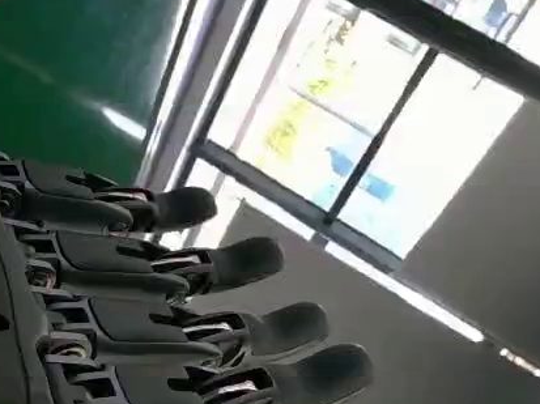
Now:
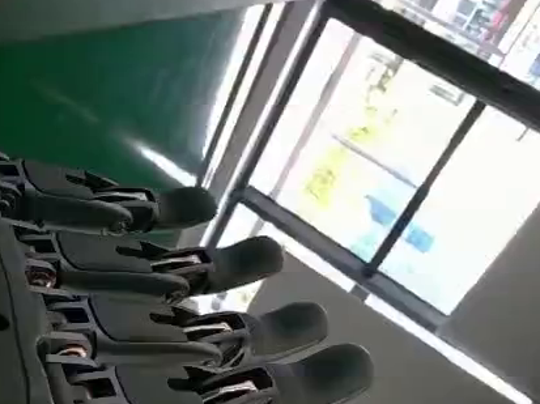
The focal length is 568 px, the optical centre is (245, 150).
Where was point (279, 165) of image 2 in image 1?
[238, 119]
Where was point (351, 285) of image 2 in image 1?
[311, 234]
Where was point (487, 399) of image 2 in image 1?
[441, 337]
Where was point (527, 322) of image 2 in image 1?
[479, 263]
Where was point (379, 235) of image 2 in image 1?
[338, 185]
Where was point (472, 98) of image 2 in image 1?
[426, 48]
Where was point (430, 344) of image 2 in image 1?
[387, 286]
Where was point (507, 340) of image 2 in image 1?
[461, 281]
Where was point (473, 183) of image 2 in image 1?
[429, 132]
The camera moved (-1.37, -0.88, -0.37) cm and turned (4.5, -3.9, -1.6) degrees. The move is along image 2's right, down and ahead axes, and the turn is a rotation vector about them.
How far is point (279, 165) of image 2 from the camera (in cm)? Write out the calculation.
In image 1: (238, 119)
Lens distortion: small
Corrected for the turn = (238, 119) rotated by (-4.5, 3.9, 1.6) degrees = (277, 164)
Disparity in x = 277 − 279 = -2 px, too small to triangulate
Depth ≈ 420.6 cm
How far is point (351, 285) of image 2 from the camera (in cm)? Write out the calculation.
In image 1: (311, 234)
Lens distortion: small
Corrected for the turn = (311, 234) rotated by (-4.5, 3.9, 1.6) degrees = (349, 284)
Disparity in x = 349 − 351 = -2 px, too small to triangulate
Depth ≈ 408.4 cm
